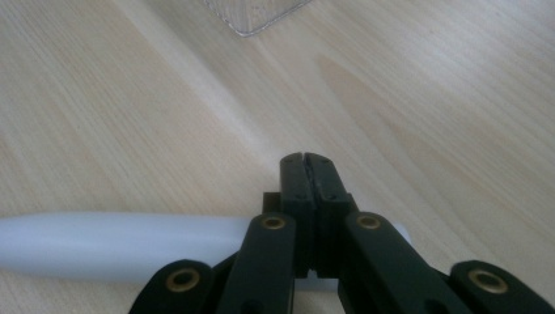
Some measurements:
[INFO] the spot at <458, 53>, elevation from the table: 0.0 centimeters
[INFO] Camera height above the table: 12.5 centimeters
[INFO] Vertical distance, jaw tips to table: 1.8 centimeters
